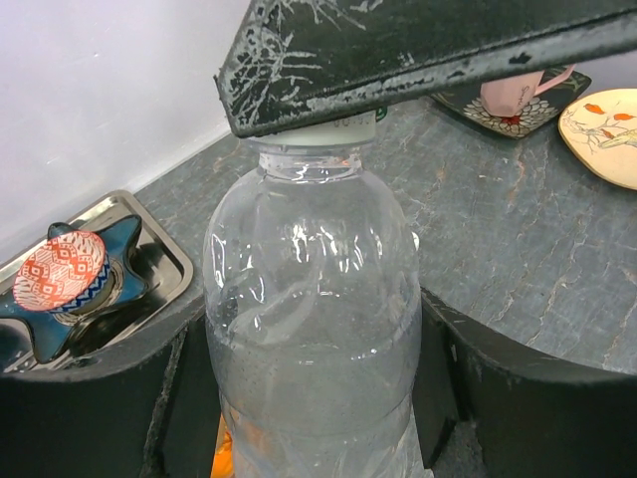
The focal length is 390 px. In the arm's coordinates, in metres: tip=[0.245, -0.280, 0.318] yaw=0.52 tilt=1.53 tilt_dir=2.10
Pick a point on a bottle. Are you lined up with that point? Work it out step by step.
Bottle: at (313, 291)
Going straight down, the gripper lands at: (320, 288)
Error right in the image ≈ 0.008 m
Error up in the image ≈ -0.032 m
Image right, in the arm's axes = (cos(yaw), sin(yaw)) = (cos(0.52), sin(0.52)) = (0.868, 0.497)
Image up, in the arm's axes = (-sin(yaw), cos(yaw)) = (-0.497, 0.868)
Move = error right × image right + error up × image up = 0.008 × (0.868, 0.497) + (-0.032) × (-0.497, 0.868) = (0.023, -0.024) m
Target = tip + move = (0.245, -0.280) + (0.023, -0.024) = (0.268, -0.304) m
Distance to move = √(0.023² + (-0.024)²) = 0.033 m
Lined up (within 0.02 m)? 0.033 ≥ 0.02, so no
